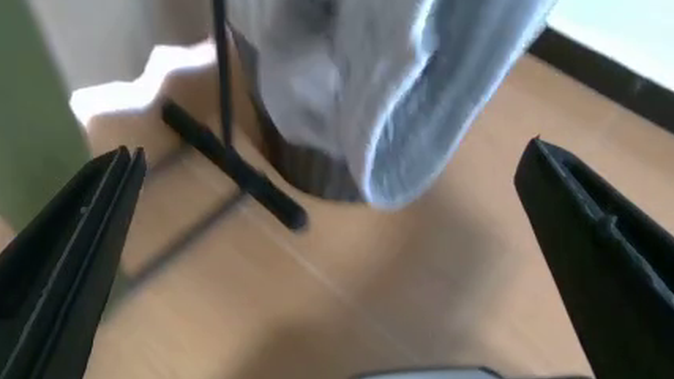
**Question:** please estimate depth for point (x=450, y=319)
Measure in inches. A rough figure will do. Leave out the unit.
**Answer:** 35

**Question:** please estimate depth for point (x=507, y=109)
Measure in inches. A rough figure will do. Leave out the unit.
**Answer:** 47

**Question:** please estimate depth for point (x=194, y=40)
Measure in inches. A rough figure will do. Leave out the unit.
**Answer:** 39

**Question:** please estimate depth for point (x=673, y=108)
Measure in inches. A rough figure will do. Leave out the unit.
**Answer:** 49

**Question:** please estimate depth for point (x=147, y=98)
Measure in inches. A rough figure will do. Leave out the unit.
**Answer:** 39

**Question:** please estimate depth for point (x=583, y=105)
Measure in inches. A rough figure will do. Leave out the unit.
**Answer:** 49

